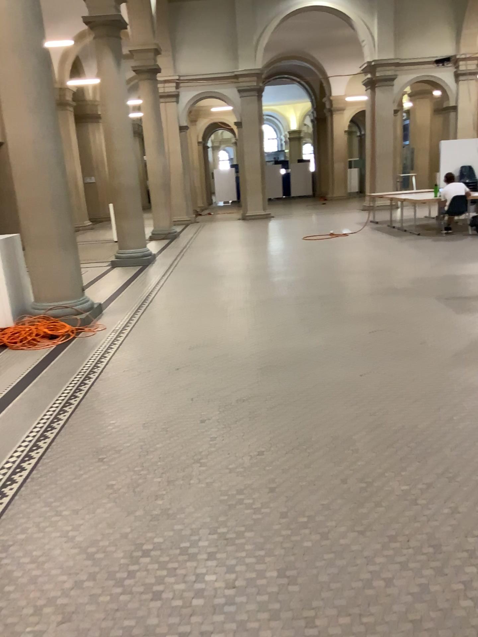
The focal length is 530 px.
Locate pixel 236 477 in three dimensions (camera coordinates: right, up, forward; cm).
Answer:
(-1, -85, 268)

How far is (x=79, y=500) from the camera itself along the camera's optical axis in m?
2.59

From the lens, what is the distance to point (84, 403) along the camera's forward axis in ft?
12.2

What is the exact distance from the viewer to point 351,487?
253cm

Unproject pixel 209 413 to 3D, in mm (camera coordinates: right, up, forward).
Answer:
(-188, -663, 3439)

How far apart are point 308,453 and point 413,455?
1.79ft

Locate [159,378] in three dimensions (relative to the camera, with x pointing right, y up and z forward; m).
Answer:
(-0.61, -0.52, 4.09)

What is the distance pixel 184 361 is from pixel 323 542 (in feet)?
8.06

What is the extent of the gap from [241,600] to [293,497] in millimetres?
643

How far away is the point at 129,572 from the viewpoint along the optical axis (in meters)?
2.09

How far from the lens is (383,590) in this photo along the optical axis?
1919 mm

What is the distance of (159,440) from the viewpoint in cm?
312

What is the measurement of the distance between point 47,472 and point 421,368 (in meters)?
2.67

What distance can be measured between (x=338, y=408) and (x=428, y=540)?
1288 millimetres

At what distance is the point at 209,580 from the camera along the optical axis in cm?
202

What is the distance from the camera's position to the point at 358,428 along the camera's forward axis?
10.2ft

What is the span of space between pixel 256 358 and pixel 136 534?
2.25 metres

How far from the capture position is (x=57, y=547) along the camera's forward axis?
2.27 metres
